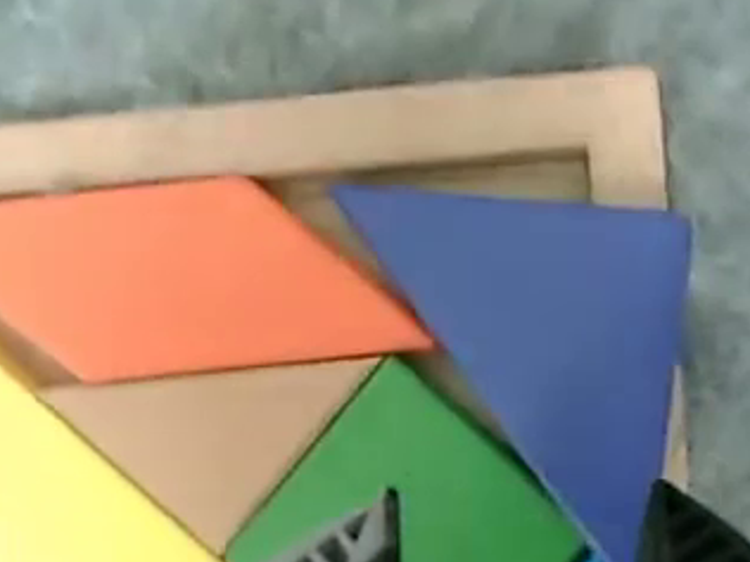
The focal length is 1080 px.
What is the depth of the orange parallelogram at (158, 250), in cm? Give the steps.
Actual size ≈ 2.5 cm
Edge pixels: (152, 183), (171, 374)
Size in pixels = √((171 − 152)² + (374 − 183)²) = 192 px
Depth = focal length × actual size / size in pixels = 1080 × 2.5 / 192 = 14.1 cm
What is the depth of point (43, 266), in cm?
14.2
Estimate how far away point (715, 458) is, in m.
0.146
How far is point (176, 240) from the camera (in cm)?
14.2
